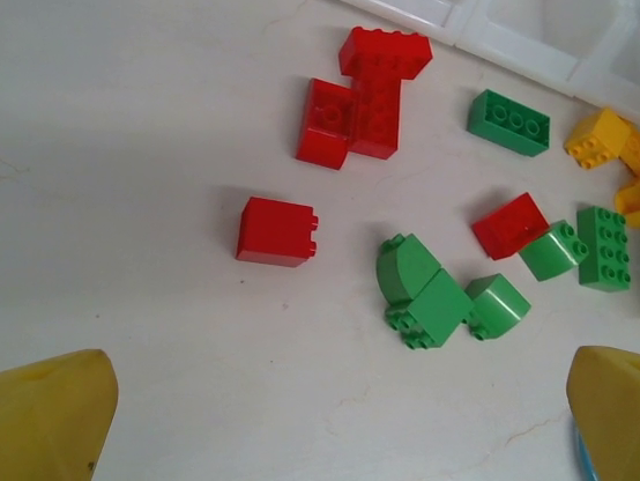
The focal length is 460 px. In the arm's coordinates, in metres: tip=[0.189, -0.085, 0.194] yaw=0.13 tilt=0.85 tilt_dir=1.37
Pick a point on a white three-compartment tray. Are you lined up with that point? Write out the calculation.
White three-compartment tray: at (585, 9)
Going straight down, the gripper lands at: (227, 369)
Gap right in the image ≈ 0.279 m
Gap up in the image ≈ 0.291 m
Image right, in the arm's axes = (cos(yaw), sin(yaw)) = (cos(0.13), sin(0.13)) = (0.992, 0.130)
Image up, in the arm's axes = (-sin(yaw), cos(yaw)) = (-0.130, 0.992)
Move = gap right · image right + gap up · image up = 0.279 · (0.992, 0.130) + 0.291 · (-0.130, 0.992) = (0.239, 0.325) m
Goal = tip + move = (0.189, -0.085) + (0.239, 0.325) = (0.428, 0.240) m
Length of the move = √(0.239² + 0.325²) = 0.403 m
Lined up (within 0.02 m)? 0.403 ≥ 0.02, so no
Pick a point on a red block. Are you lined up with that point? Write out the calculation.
Red block: at (277, 229)
Going straight down, the gripper lands at: (227, 369)
Gap right in the image ≈ 0.019 m
Gap up in the image ≈ 0.075 m
Image right, in the arm's axes = (cos(yaw), sin(yaw)) = (cos(0.13), sin(0.13)) = (0.992, 0.130)
Image up, in the arm's axes = (-sin(yaw), cos(yaw)) = (-0.130, 0.992)
Move = gap right · image right + gap up · image up = 0.019 · (0.992, 0.130) + 0.075 · (-0.130, 0.992) = (0.009, 0.077) m
Goal = tip + move = (0.189, -0.085) + (0.009, 0.077) = (0.198, -0.008) m
Length of the move = √(0.009² + 0.077²) = 0.078 m
Lined up (within 0.02 m)? 0.078 ≥ 0.02, so no
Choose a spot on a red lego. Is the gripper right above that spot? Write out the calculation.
Red lego: at (328, 108)
Going straight down, the gripper lands at: (227, 369)
Gap right in the image ≈ 0.053 m
Gap up in the image ≈ 0.165 m
Image right, in the arm's axes = (cos(yaw), sin(yaw)) = (cos(0.13), sin(0.13)) = (0.992, 0.130)
Image up, in the arm's axes = (-sin(yaw), cos(yaw)) = (-0.130, 0.992)
Move = gap right · image right + gap up · image up = 0.053 · (0.992, 0.130) + 0.165 · (-0.130, 0.992) = (0.031, 0.171) m
Goal = tip + move = (0.189, -0.085) + (0.031, 0.171) = (0.220, 0.086) m
Length of the move = √(0.031² + 0.171²) = 0.174 m
Lined up (within 0.02 m)? 0.174 ≥ 0.02, so no
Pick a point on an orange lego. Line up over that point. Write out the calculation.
Orange lego: at (598, 139)
Going straight down, the gripper lands at: (227, 369)
Gap right in the image ≈ 0.287 m
Gap up in the image ≈ 0.176 m
Image right, in the arm's axes = (cos(yaw), sin(yaw)) = (cos(0.13), sin(0.13)) = (0.992, 0.130)
Image up, in the arm's axes = (-sin(yaw), cos(yaw)) = (-0.130, 0.992)
Move = gap right · image right + gap up · image up = 0.287 · (0.992, 0.130) + 0.176 · (-0.130, 0.992) = (0.262, 0.212) m
Goal = tip + move = (0.189, -0.085) + (0.262, 0.212) = (0.451, 0.127) m
Length of the move = √(0.262² + 0.212²) = 0.337 m
Already lined up (within 0.02 m)? 0.337 ≥ 0.02, so no
